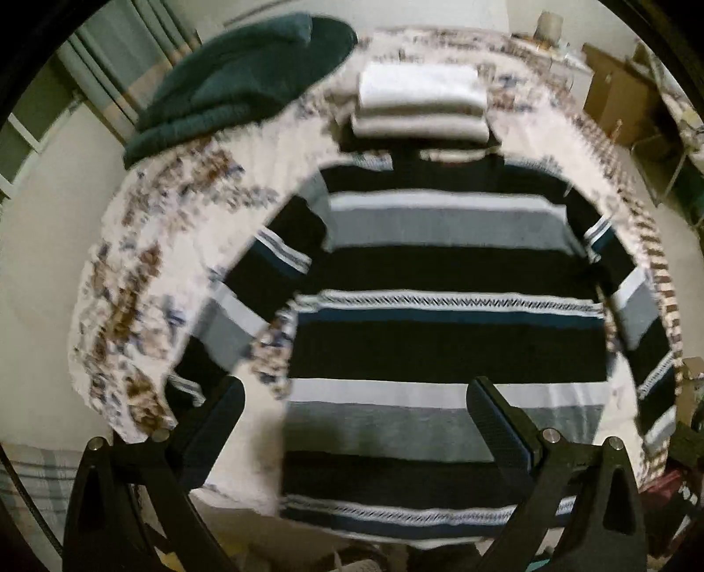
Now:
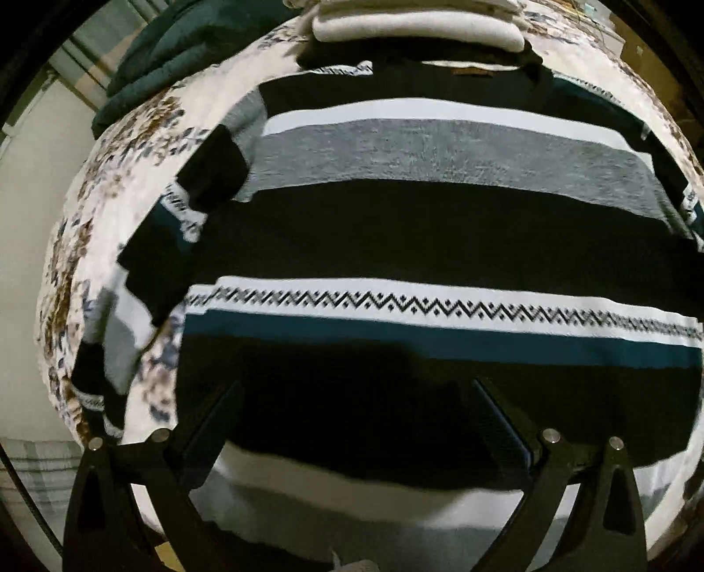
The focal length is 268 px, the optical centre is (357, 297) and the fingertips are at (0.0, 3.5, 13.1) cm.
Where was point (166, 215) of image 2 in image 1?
[268, 251]
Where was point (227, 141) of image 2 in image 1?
[306, 209]
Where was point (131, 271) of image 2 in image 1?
[238, 287]
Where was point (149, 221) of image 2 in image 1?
[253, 254]
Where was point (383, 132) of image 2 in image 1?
[403, 214]
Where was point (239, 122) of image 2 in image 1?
[313, 197]
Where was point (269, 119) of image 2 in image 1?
[331, 195]
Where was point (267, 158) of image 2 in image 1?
[338, 226]
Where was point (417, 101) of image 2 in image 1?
[420, 191]
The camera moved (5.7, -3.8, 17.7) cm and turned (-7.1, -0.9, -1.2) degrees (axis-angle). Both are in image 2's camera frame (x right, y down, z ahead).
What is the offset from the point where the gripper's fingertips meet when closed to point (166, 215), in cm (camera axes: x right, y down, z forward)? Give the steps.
Same point in image 1: (268, 251)
Lens distortion: too large to triangulate
Depth by eye ≈ 20.1 cm
Right of the camera ≈ -18.3 cm
Down from the camera ≈ -7.8 cm
From the fingertips = (right, down, depth) - fingertips = (-18.3, -7.8, 20.1) - (0.0, 3.5, 13.1) = (-18.3, -11.3, 7.0) cm
Would the fingertips close on that exact spot? no
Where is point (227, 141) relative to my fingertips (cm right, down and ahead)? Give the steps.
Same point in image 1: (306, 209)
Lens distortion: too large to triangulate
Depth by eye ≈ 21.1 cm
Right of the camera ≈ -12.9 cm
Down from the camera ≈ -15.5 cm
From the fingertips = (right, down, depth) - fingertips = (-12.9, -15.5, 21.1) - (0.0, 3.5, 13.1) = (-12.9, -19.0, 8.0) cm
Would the fingertips close on that exact spot? no
